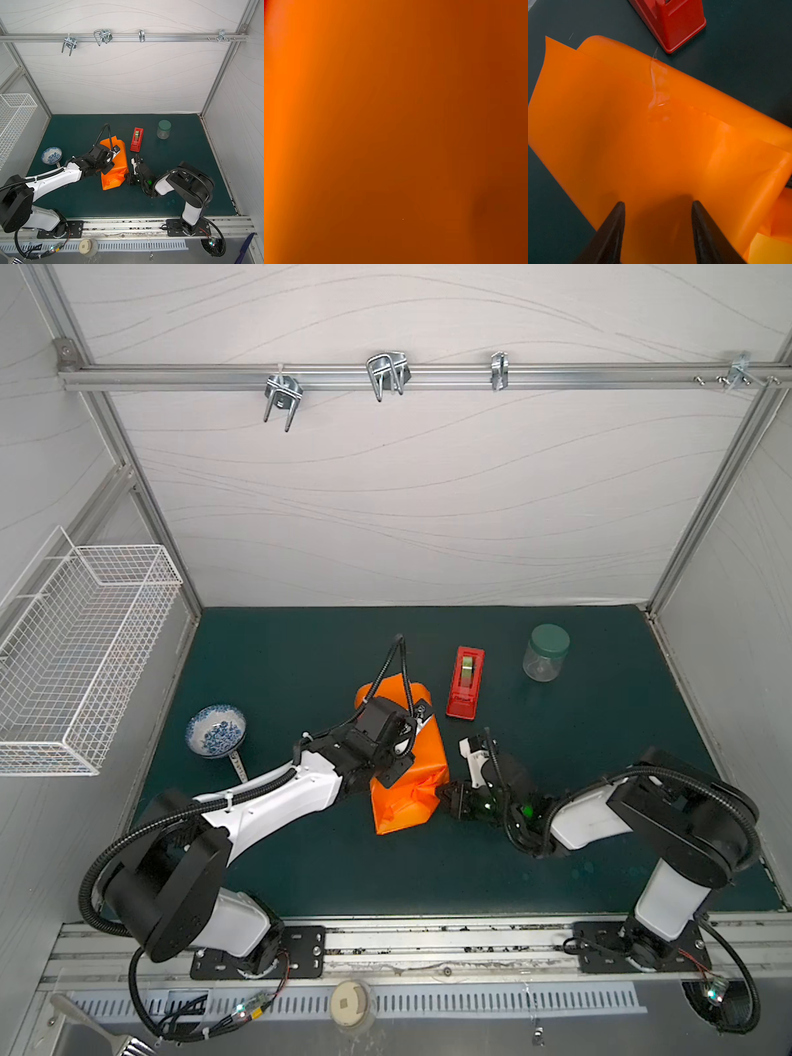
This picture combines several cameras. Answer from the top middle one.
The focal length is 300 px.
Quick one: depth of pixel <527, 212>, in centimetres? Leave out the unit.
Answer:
7.7
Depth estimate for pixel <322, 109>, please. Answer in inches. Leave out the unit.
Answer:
2.3
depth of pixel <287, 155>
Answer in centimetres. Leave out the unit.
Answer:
6.0
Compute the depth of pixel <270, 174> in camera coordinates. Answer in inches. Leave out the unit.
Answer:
2.4
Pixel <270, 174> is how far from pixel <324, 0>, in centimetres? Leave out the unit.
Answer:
3.1
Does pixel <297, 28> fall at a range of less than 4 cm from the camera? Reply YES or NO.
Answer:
NO
